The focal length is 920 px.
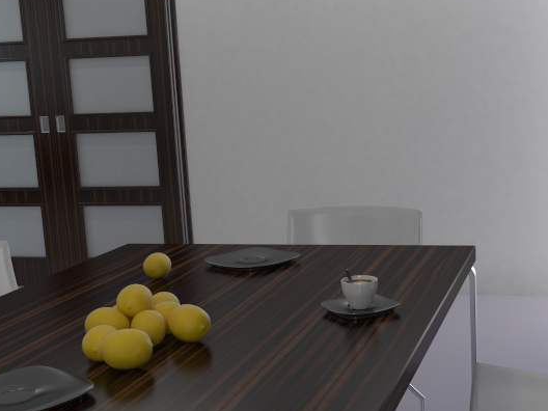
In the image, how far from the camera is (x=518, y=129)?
4928 mm

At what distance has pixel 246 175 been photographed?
18.0 feet

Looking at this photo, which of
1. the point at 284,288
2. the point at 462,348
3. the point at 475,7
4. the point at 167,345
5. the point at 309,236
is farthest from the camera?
the point at 475,7

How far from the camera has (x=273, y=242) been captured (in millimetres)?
5496

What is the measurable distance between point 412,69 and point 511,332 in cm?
158

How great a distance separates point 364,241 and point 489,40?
6.60 ft

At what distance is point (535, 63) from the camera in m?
4.85

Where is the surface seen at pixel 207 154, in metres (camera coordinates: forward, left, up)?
(5.54, 0.39, 0.30)

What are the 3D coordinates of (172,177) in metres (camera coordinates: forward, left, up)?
(5.66, 0.60, 0.16)

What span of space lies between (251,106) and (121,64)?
861 millimetres

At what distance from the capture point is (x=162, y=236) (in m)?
5.77

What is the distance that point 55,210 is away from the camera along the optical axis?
19.5 ft

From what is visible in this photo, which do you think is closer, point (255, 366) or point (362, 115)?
point (255, 366)

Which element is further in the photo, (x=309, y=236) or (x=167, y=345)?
(x=309, y=236)

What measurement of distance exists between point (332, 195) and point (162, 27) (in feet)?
4.61

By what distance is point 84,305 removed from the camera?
2.25 meters

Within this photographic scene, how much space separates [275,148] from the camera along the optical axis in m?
5.40

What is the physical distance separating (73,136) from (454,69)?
238 centimetres

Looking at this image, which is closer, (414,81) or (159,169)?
(414,81)

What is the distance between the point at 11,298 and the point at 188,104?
129 inches

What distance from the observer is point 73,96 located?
581 centimetres

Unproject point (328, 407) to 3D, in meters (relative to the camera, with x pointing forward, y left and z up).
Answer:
(1.47, -0.09, -0.32)

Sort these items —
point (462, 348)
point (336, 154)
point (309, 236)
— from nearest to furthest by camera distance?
point (309, 236) < point (462, 348) < point (336, 154)
